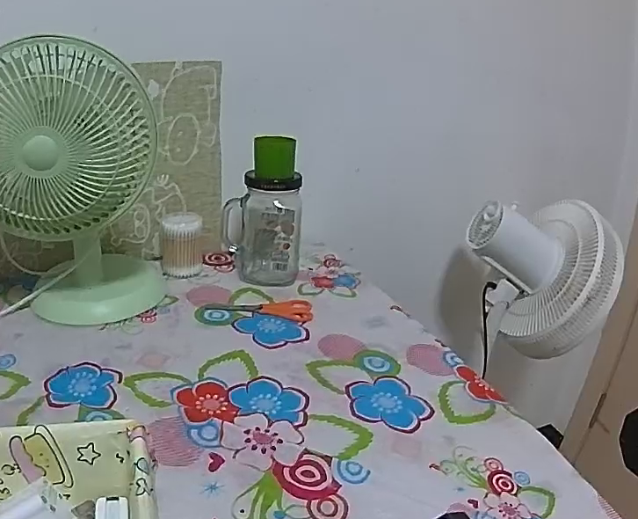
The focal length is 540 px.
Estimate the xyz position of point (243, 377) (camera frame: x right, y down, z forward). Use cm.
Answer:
(-7.1, 11.3, 50.4)

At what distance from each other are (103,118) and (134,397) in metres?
0.262

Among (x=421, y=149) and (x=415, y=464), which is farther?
(x=421, y=149)

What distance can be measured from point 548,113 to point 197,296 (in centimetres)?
80.5

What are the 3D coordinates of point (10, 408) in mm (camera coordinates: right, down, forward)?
(-275, 130, 416)

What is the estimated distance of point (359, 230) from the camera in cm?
91.1

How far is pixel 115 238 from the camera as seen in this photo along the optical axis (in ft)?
2.388

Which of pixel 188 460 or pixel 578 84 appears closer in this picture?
pixel 188 460

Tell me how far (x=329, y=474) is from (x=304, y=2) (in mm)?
636

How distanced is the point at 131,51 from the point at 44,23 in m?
0.122

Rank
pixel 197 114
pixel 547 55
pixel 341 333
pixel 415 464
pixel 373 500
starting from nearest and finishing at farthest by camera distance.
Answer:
pixel 373 500
pixel 415 464
pixel 341 333
pixel 197 114
pixel 547 55

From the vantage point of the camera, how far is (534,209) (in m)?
1.087

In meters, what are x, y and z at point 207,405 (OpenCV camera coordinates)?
(-0.097, 0.129, 0.458)

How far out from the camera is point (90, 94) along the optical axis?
1.489 ft

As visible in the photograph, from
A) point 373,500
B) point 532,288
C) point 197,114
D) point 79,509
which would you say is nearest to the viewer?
point 79,509

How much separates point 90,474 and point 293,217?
454mm

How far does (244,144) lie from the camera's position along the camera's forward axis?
2.523ft

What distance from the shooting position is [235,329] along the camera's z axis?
588mm

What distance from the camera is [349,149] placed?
0.848 meters

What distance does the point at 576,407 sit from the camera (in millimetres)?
1402

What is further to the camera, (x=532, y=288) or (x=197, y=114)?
(x=532, y=288)

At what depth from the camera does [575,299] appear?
80.0cm

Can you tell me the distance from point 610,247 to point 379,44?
0.483 m
